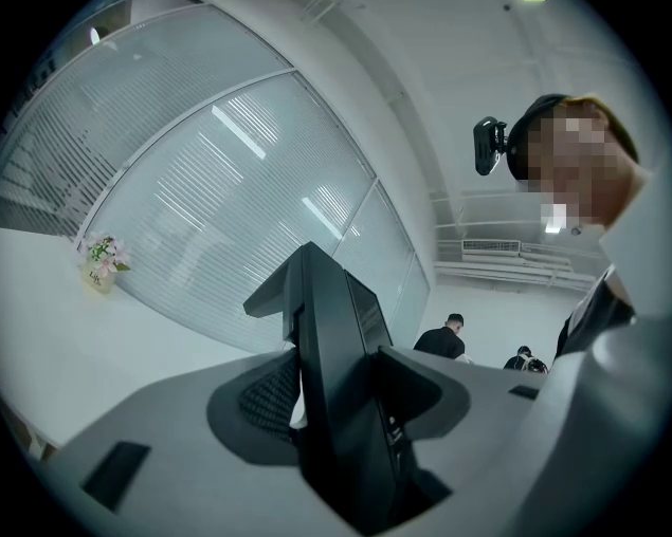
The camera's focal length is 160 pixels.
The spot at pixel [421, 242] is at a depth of 6.6 ft.
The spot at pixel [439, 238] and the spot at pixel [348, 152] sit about 8.0 ft from each other.
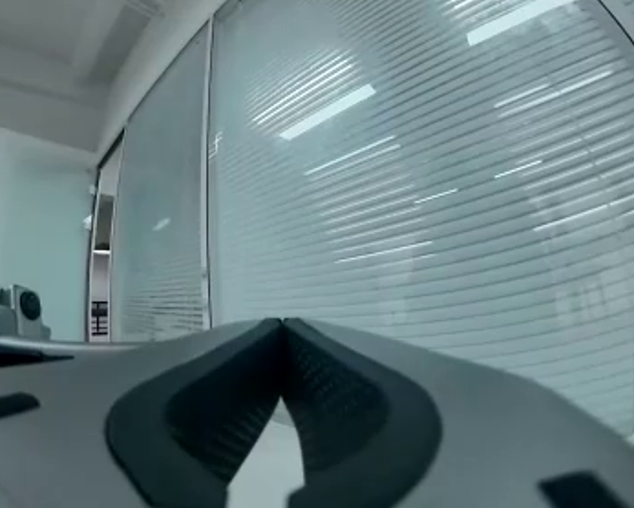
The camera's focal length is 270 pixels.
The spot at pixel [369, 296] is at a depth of 1.8 ft.
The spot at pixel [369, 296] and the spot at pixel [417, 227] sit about 0.5 ft from each other.
